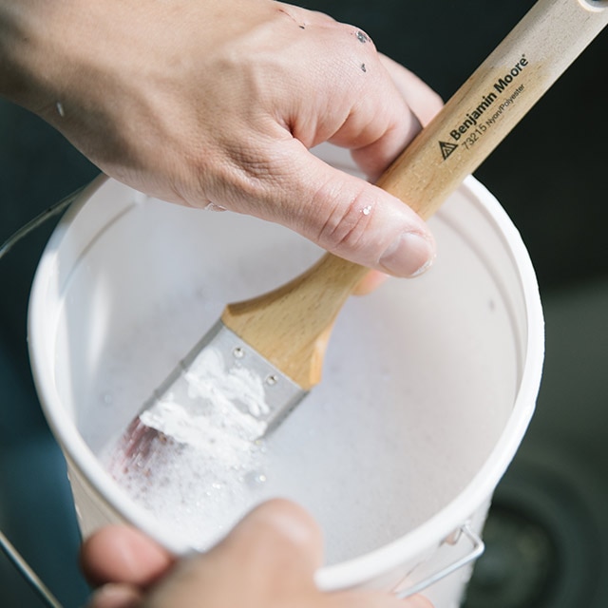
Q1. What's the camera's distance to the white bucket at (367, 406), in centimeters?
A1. That's 49.5 centimetres.

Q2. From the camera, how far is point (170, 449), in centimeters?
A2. Roughly 44.0 centimetres from the viewpoint.

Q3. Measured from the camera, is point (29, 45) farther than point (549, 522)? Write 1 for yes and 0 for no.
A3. 0

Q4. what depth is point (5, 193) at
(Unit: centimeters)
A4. 47.9 centimetres.

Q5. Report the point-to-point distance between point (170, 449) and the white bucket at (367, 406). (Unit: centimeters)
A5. My estimate is 8.8 centimetres.

